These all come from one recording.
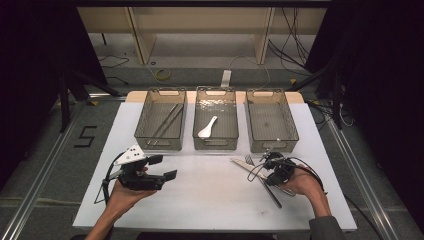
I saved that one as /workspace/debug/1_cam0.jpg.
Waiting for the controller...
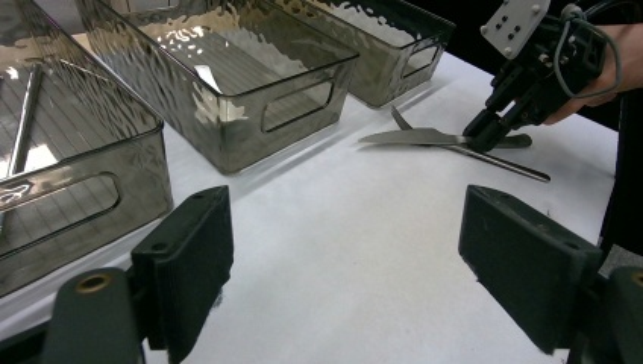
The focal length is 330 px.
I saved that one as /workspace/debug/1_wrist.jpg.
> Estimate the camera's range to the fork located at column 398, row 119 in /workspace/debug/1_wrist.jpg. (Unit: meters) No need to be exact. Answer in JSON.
{"answer_m": 0.37}
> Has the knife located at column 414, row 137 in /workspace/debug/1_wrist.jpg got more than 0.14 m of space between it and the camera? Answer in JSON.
{"answer": true}
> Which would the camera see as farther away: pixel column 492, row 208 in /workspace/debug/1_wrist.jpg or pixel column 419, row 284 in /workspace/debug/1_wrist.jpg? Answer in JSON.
{"answer": "pixel column 419, row 284 in /workspace/debug/1_wrist.jpg"}
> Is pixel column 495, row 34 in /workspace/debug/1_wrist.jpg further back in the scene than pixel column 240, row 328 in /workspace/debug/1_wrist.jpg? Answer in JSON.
{"answer": true}
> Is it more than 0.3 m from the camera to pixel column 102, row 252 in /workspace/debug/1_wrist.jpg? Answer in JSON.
{"answer": false}
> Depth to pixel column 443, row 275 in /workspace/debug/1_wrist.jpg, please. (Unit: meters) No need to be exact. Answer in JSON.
{"answer_m": 0.25}
